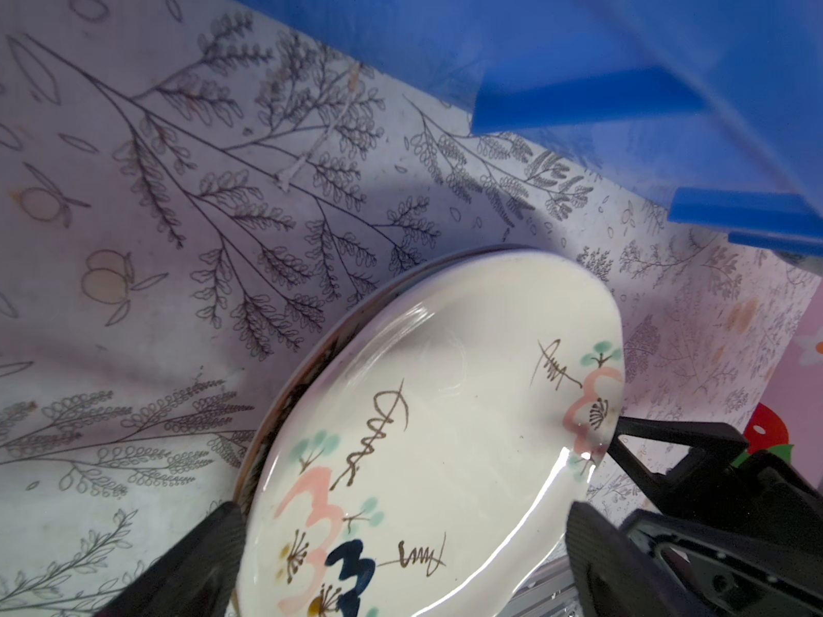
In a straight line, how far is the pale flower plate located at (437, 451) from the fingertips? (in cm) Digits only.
6.1

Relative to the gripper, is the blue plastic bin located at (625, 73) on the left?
No.

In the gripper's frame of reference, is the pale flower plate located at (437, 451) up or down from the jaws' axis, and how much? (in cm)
2.8 down

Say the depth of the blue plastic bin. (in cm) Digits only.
6.9

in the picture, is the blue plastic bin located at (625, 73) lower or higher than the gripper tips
Higher.

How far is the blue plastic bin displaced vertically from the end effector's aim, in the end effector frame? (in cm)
9.9 up

